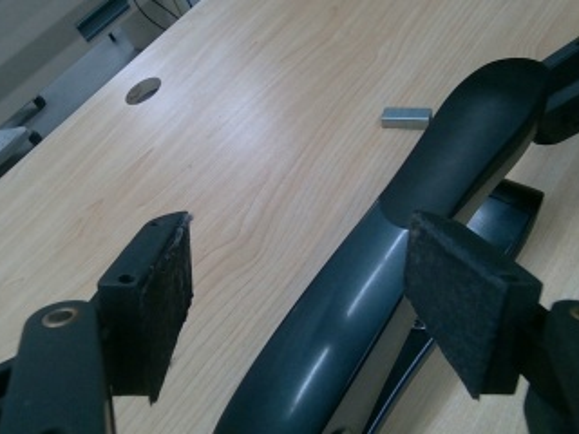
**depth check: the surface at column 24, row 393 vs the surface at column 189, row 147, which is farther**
the surface at column 189, row 147

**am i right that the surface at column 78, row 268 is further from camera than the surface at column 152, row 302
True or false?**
true

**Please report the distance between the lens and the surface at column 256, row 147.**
0.344 m

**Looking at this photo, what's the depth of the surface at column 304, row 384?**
0.136 m

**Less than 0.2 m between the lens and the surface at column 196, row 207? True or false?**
false

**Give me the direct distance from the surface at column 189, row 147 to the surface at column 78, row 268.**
0.148 m

